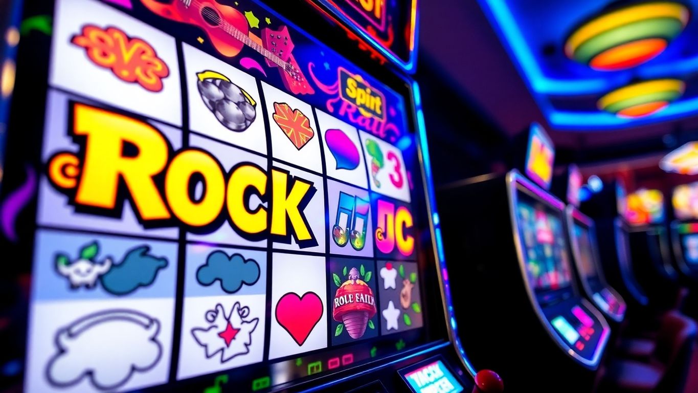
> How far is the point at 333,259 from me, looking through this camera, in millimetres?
809 mm
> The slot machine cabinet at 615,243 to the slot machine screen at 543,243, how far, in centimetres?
164.6 cm
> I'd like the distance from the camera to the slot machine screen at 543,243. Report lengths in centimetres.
171.2 cm
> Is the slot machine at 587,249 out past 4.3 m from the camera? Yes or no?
No
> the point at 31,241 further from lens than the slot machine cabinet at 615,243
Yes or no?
No
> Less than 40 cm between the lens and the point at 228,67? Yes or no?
No
